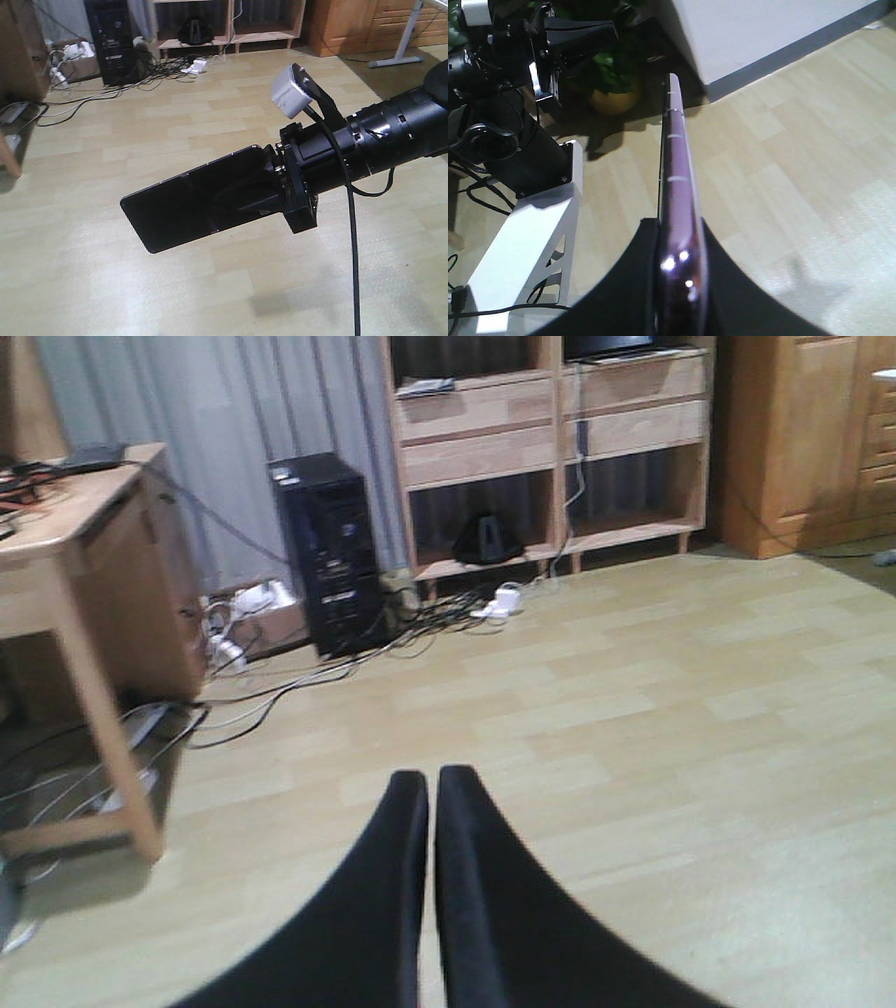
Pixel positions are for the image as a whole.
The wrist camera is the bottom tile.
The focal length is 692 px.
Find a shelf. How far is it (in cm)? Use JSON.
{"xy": [484, 454], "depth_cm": 246.3}
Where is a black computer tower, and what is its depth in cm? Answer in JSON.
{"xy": [329, 547], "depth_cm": 217.1}
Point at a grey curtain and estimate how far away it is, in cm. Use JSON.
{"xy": [211, 420], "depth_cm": 262.2}
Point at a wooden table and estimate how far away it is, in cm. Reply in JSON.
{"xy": [84, 520], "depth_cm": 140.7}
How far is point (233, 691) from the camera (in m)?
2.219
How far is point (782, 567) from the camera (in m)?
2.559
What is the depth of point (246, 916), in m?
1.349
